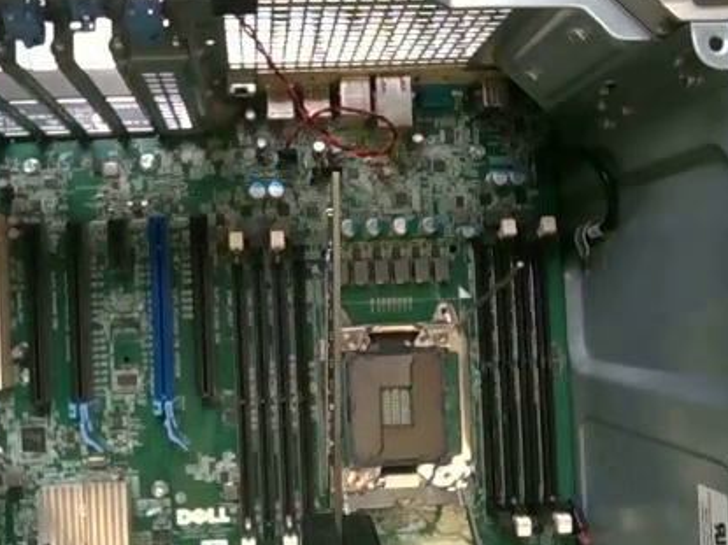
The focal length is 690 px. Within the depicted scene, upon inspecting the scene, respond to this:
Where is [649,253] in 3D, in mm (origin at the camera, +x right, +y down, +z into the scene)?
(117, -8, 299)

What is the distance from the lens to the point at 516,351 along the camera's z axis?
1.204ft

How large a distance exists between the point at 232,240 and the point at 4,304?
11.6 centimetres

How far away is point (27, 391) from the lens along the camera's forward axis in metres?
0.327

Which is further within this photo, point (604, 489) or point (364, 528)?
point (604, 489)

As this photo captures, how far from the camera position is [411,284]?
361mm

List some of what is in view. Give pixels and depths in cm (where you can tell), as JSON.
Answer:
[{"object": "four-slot bank", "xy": [271, 377], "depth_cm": 34.6}, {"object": "ram", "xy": [334, 305]}, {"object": "CPU socket", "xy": [402, 407], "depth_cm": 35.7}]

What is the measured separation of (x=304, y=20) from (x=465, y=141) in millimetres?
136

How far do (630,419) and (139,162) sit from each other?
262mm

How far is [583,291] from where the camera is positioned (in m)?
0.364

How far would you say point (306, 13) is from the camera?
252 mm

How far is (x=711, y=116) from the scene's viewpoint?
246 mm

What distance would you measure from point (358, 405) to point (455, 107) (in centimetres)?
16.2

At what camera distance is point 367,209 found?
14.14 inches

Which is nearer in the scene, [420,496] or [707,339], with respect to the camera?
[707,339]

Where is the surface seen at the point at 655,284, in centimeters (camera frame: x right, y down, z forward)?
(11.8, 0.5, 29.7)

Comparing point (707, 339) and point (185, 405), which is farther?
point (185, 405)

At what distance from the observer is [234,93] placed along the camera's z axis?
1.077 ft
